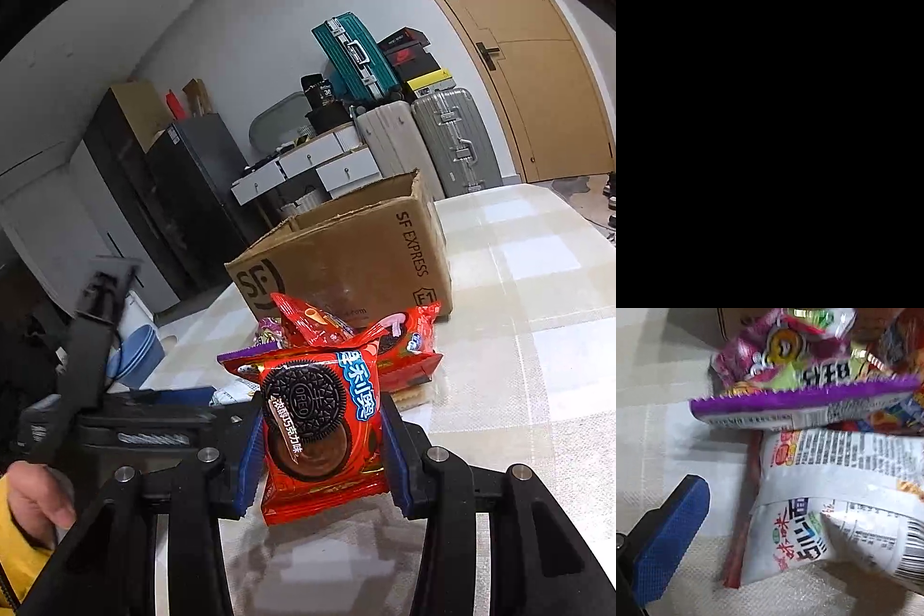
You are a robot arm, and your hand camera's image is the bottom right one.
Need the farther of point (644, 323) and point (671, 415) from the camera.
point (644, 323)

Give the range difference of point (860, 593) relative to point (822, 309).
approximately -2.8 cm

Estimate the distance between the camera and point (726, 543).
approximately 13.2 cm

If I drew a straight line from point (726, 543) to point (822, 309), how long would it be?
approximately 13.2 cm

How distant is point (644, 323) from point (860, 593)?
approximately 20.8 cm

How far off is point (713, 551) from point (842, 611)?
approximately 6.2 cm

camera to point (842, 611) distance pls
approximately 11.9 cm

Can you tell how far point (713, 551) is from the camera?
approximately 13.1 cm

